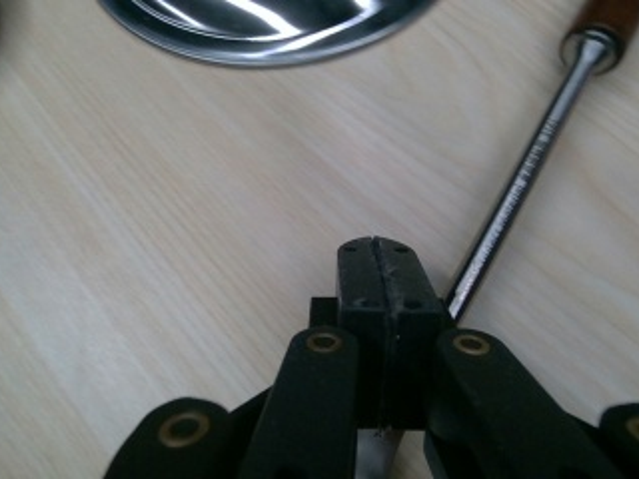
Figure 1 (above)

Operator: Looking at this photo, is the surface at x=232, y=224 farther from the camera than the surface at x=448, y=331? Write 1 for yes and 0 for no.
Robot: 1
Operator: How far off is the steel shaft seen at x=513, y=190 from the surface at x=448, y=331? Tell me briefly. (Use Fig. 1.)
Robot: Roughly 2.5 in.
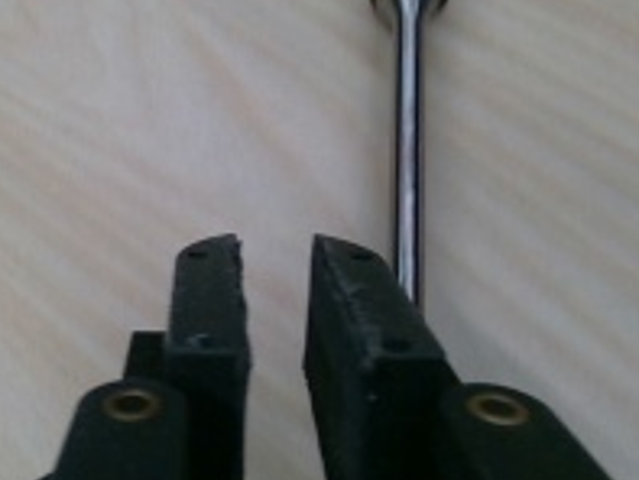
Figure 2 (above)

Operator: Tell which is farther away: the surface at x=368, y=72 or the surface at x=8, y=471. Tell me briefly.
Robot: The surface at x=368, y=72 is more distant.
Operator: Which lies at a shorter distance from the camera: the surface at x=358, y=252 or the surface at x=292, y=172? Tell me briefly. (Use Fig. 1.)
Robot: Looks like the surface at x=358, y=252.
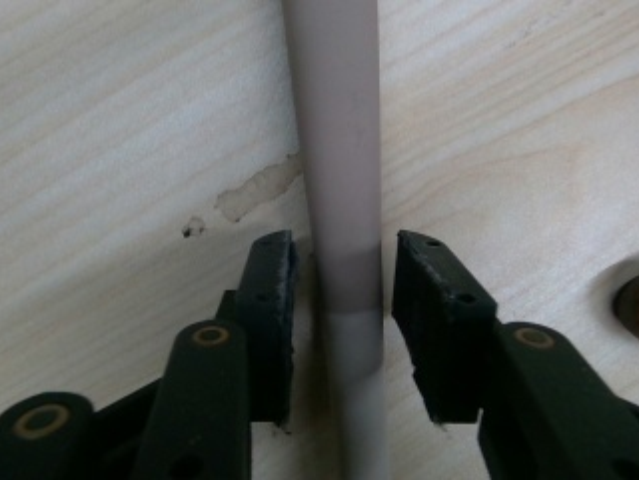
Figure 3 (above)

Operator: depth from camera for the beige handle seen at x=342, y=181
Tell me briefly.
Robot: It's roughly 3.4 in from the lens.
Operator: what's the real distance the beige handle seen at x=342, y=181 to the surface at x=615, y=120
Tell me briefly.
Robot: Just about 3.3 in.
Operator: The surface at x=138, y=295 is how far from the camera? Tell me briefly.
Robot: About 4.5 in.
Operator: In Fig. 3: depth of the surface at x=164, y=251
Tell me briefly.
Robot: The depth is 4.5 in.
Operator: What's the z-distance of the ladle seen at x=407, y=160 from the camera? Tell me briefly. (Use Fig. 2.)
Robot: I'd estimate 5.9 in.
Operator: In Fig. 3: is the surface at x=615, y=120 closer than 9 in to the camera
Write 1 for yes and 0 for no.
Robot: 1
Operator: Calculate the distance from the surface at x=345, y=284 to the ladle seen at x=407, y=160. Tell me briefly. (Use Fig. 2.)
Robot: Somewhere around 2.6 in.
